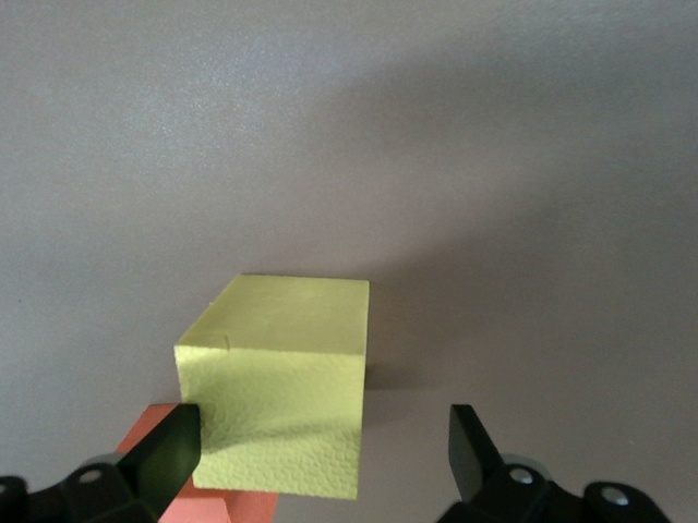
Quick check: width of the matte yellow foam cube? 59 millimeters.
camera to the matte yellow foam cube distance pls 131 millimeters.
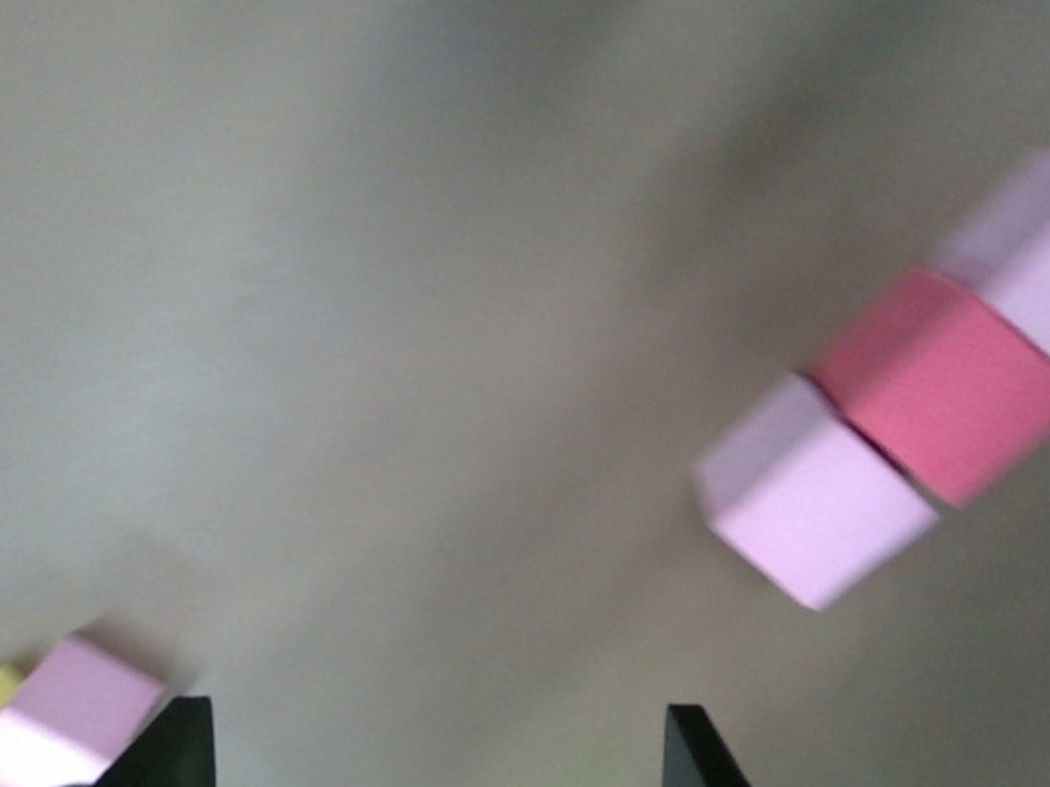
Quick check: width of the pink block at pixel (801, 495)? 82 millimeters.
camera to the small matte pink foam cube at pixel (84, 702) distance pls 415 millimeters.
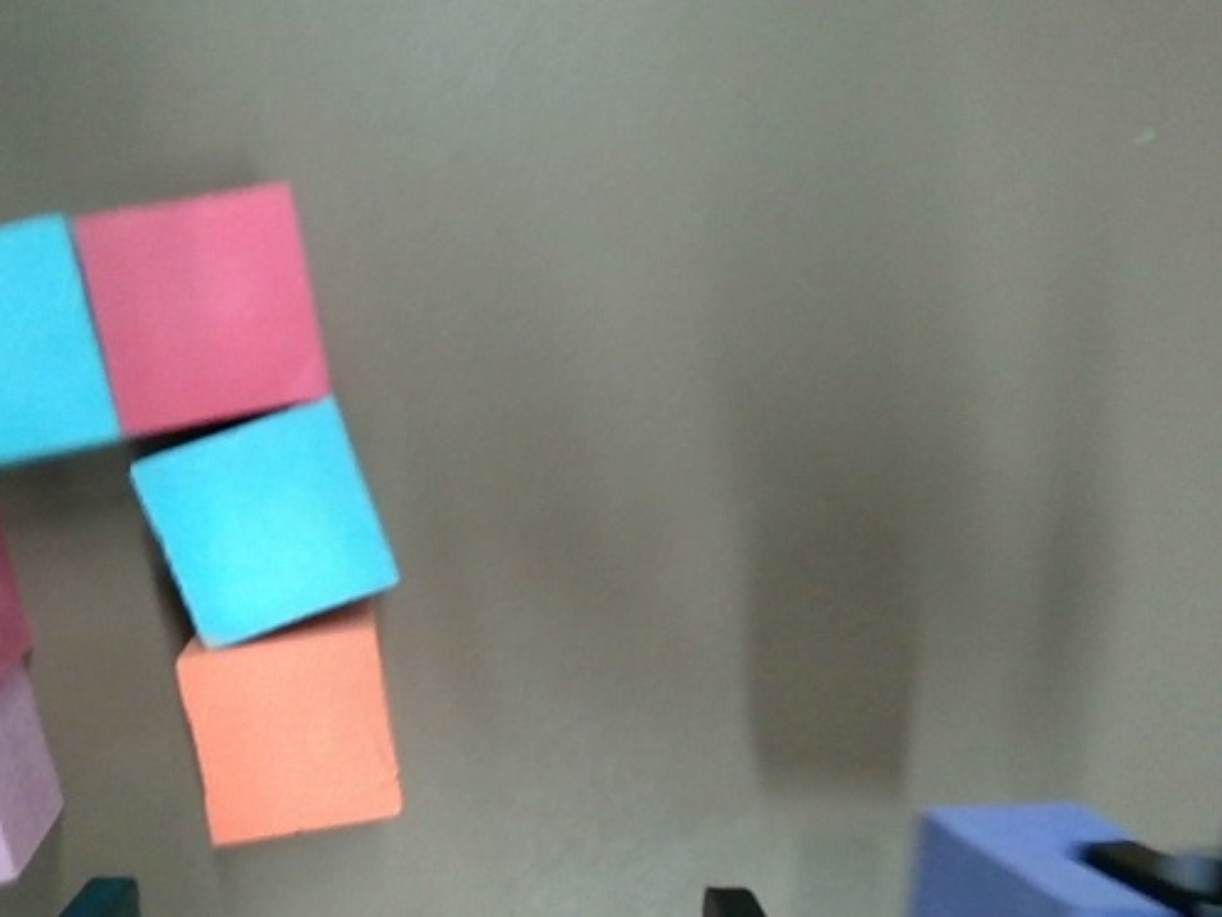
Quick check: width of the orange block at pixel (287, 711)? 56 millimeters.
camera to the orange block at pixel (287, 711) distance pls 282 millimeters.
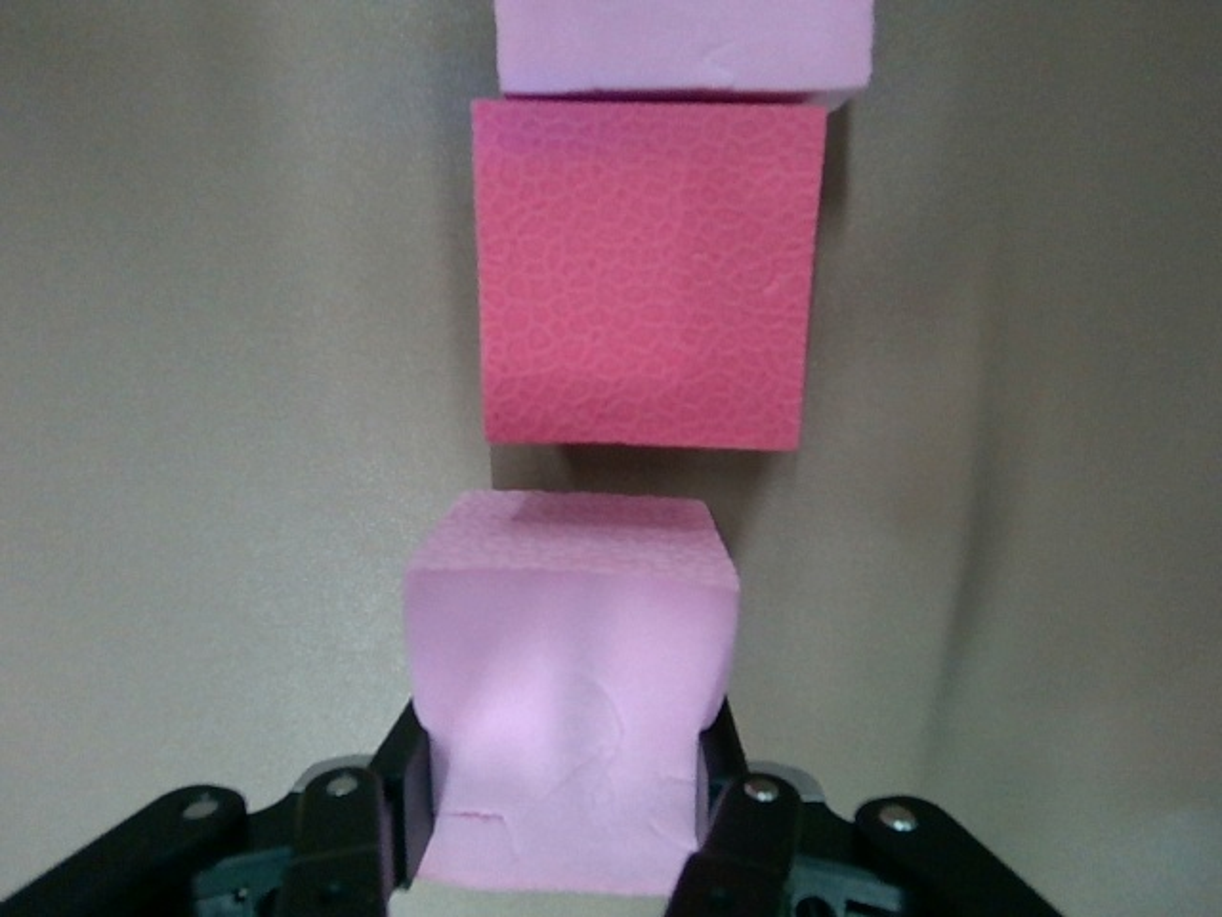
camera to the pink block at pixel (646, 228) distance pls 127 millimeters.
